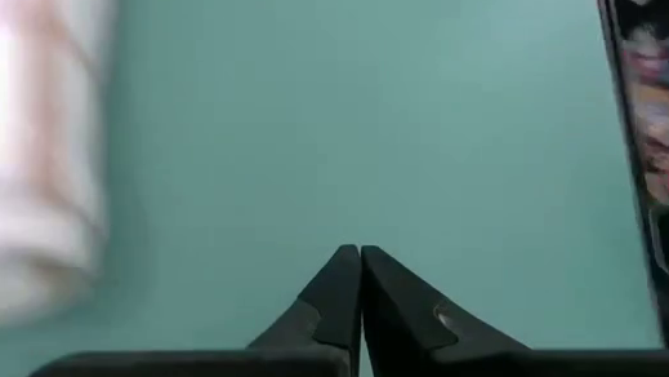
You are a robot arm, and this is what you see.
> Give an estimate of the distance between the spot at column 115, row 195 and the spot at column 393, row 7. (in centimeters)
19.3 cm
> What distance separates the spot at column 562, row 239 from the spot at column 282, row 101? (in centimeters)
17.8 cm
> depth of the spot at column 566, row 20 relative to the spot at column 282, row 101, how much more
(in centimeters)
14.6 cm
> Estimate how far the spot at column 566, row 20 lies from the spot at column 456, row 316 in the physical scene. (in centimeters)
35.5 cm
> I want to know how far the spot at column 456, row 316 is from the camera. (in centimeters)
6.9 cm
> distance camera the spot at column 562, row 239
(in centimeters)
24.4 cm
